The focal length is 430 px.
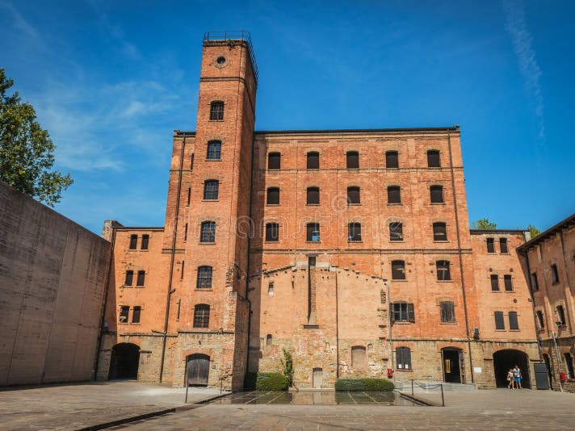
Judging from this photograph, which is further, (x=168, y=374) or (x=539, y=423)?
(x=168, y=374)

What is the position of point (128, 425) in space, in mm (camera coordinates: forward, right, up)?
(11777, -4388, -5789)

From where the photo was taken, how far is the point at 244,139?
30.6 meters

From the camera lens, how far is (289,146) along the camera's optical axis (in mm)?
33499

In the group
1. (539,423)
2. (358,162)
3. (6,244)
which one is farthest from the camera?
(358,162)

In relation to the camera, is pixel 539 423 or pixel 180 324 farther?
pixel 180 324

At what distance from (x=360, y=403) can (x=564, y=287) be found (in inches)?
599

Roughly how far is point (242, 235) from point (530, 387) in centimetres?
2144

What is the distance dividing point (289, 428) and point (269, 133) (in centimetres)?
2527

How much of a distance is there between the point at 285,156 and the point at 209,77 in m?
8.02

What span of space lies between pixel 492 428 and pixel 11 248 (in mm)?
22680

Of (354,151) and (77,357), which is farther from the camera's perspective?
(354,151)

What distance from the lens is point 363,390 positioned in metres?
26.0

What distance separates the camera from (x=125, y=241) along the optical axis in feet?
105

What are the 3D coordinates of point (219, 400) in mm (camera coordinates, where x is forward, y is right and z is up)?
(19651, -3136, -8523)

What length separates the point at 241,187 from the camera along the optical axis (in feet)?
96.5

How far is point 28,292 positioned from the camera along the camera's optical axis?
23.0 meters

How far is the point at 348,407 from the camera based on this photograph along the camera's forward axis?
57.7ft

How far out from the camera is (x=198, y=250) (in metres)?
26.6

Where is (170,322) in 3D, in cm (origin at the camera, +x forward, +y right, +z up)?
(2942, -803, -736)

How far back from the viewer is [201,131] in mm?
29217

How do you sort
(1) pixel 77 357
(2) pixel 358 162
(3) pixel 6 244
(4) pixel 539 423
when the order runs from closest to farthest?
1. (4) pixel 539 423
2. (3) pixel 6 244
3. (1) pixel 77 357
4. (2) pixel 358 162

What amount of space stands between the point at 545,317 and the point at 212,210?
2244cm
